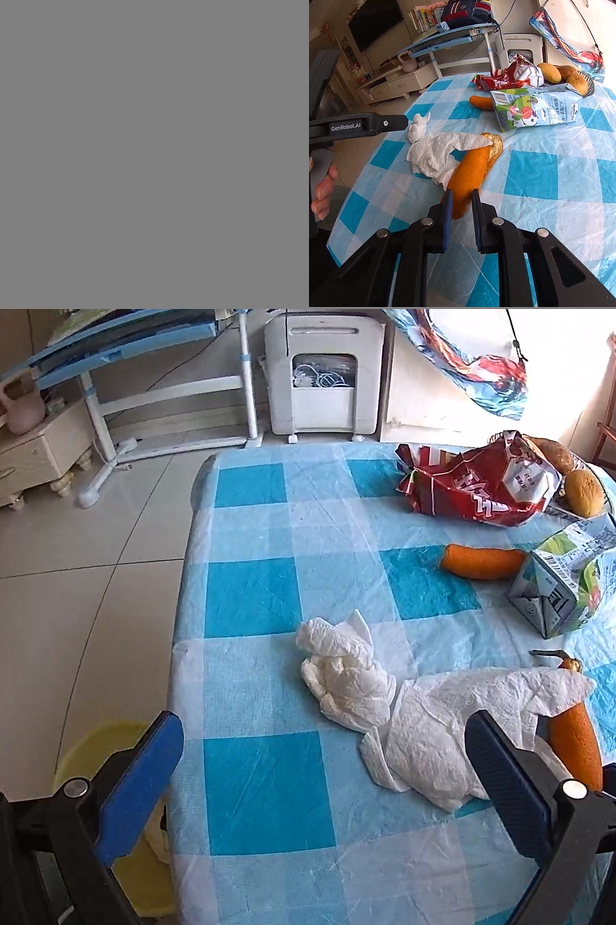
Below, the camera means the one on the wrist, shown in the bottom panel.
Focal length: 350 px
Tell me: the tissue near (x=438, y=731) or pixel (x=603, y=602), which is nearer the camera?
tissue near (x=438, y=731)
Where along the depth axis is pixel (x=135, y=594), counting from the camera? In centimeters, please. Round it. Digits only.
77
What distance separates pixel (x=205, y=708) from the camera? In centimeters, please. Round it. Digits only.
16
I want to know how far pixel (x=349, y=495) is from the camera. In centimeters, please. Round it. Digits only.
26
closer one? pixel (x=180, y=572) / pixel (x=412, y=677)
pixel (x=412, y=677)
Depth reading at pixel (x=371, y=337)? In centimeters, please. Round it. Digits only.
79
